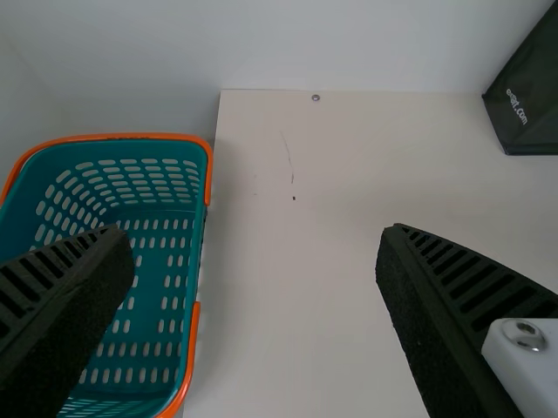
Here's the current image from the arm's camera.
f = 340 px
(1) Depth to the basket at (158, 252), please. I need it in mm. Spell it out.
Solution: Six hundred three millimetres.
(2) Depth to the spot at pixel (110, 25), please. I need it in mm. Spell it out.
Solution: Five hundred fifteen millimetres.
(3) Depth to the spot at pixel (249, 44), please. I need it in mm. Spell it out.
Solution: Five hundred forty-one millimetres.
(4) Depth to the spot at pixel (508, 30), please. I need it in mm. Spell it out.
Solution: Five hundred fifteen millimetres.
